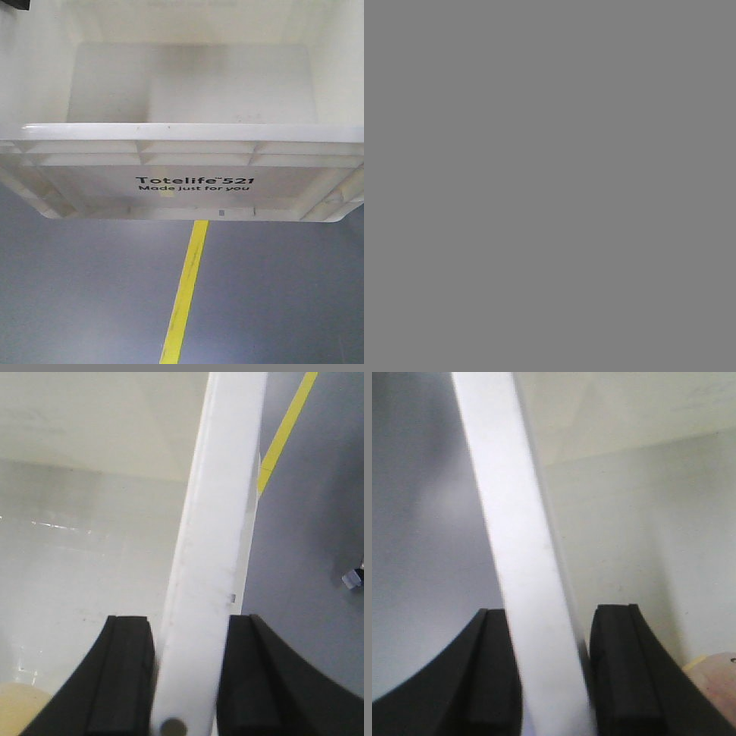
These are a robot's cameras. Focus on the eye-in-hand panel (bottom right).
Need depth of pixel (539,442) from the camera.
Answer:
26.3 cm.
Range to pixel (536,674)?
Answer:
8.4 cm.
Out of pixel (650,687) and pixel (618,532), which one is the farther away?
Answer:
Pixel (618,532).
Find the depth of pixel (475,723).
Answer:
7.4 cm.
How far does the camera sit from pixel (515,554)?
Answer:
8.7 cm.
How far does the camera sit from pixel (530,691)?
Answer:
8.3 cm.
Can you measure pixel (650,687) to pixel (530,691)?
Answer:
2.6 cm.
